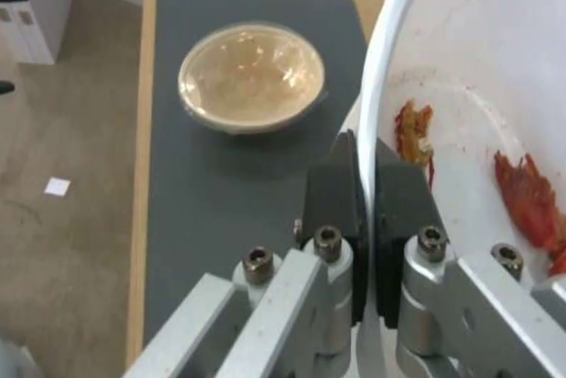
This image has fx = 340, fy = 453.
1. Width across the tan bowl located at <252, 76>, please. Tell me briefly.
About 0.213 m across.
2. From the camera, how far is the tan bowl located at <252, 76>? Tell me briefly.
Estimated at 0.553 m.
